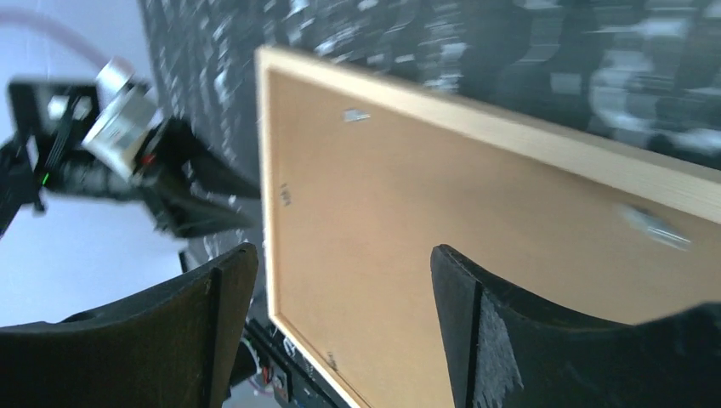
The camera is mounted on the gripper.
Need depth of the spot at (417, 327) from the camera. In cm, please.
roughly 29.3 cm
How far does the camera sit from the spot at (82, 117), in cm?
roughly 34.4 cm
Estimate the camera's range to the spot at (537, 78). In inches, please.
roughly 7.3 in
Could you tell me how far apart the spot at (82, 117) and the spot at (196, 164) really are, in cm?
roughly 10.8 cm
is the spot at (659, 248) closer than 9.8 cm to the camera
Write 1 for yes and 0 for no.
0
